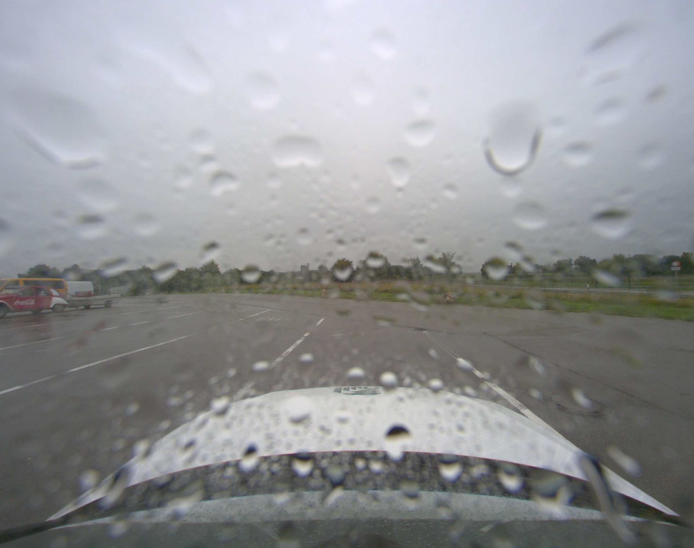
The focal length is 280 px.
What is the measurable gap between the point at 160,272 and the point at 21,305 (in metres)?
61.6

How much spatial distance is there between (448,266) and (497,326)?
58364mm

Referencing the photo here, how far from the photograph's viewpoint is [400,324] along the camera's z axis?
393 inches

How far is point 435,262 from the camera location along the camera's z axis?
64122 millimetres

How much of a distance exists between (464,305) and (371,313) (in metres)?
5.01

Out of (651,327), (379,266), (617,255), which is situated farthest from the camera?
(617,255)

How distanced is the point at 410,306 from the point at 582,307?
23.4 feet

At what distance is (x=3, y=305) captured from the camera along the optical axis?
532 inches

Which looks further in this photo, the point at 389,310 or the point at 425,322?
the point at 389,310

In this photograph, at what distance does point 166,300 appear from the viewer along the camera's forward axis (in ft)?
86.0

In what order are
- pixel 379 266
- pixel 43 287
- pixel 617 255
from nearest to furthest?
pixel 43 287, pixel 379 266, pixel 617 255

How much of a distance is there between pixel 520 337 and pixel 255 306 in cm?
1527

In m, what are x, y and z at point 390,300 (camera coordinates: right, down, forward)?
(2.83, 1.72, 18.07)

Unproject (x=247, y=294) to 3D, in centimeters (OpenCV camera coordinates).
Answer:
(-1089, 229, 3119)

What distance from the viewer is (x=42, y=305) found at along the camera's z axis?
14909 mm

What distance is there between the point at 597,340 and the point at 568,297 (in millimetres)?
9568

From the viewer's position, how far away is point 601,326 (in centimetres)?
770

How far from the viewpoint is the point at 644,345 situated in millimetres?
5718

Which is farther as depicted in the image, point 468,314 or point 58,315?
point 58,315

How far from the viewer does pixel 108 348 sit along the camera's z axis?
6867 millimetres

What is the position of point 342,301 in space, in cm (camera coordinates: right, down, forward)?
(-31, 190, 1953)

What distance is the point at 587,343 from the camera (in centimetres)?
611

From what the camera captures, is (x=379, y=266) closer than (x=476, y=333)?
No
